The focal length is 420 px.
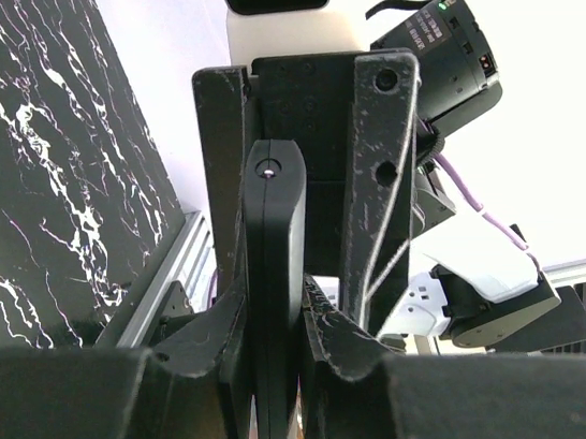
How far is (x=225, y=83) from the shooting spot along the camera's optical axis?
0.519 feet

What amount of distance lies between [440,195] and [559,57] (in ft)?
1.667

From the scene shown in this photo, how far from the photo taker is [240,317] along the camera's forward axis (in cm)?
10.1

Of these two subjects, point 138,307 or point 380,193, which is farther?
point 138,307

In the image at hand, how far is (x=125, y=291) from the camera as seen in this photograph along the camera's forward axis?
0.461m

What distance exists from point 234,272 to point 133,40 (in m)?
0.610

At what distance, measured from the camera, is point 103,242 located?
443 mm

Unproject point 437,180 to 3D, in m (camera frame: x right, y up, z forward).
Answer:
(0.108, 0.029, 0.316)

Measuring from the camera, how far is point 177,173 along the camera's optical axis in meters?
0.729

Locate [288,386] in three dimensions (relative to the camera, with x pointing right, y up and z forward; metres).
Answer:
(-0.001, -0.041, 0.102)

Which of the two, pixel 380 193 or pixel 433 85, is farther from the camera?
pixel 433 85

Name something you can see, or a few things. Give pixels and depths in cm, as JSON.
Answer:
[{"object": "remote control", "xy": [277, 257], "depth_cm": 8.4}]

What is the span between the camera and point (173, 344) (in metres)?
0.083

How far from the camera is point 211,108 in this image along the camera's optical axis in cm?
16.1

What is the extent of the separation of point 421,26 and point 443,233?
18.2 cm

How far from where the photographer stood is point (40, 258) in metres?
0.345

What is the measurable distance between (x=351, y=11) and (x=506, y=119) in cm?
62.0

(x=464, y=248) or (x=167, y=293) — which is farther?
(x=167, y=293)
